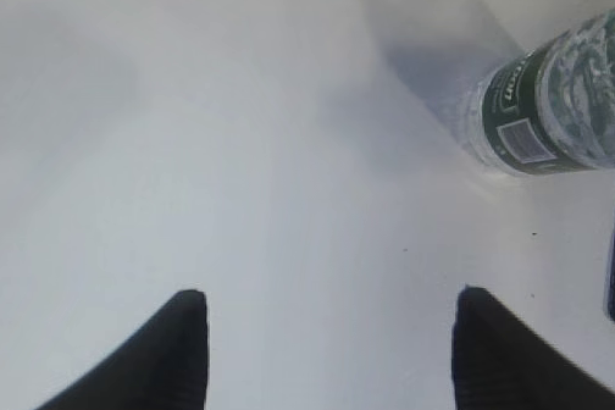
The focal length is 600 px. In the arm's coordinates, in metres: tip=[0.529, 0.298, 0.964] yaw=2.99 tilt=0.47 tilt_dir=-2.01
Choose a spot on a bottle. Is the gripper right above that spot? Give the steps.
Bottle: at (614, 95)
Spot straight below the gripper: (271, 268)
Error right in the image ≈ 0.107 m
Error up in the image ≈ 0.067 m
Image right, in the arm's axes = (cos(yaw), sin(yaw)) = (cos(2.99), sin(2.99)) = (-0.989, 0.151)
Image up, in the arm's axes = (-sin(yaw), cos(yaw)) = (-0.151, -0.989)
Move = error right × image right + error up × image up = 0.107 × (-0.989, 0.151) + 0.067 × (-0.151, -0.989) = (-0.116, -0.050) m
New position = tip + move = (0.529, 0.298) + (-0.116, -0.050) = (0.413, 0.248) m
Length of the move = √((-0.116)² + (-0.050)²) = 0.126 m
Lined up (within 0.02 m)? 0.126 ≥ 0.02, so no
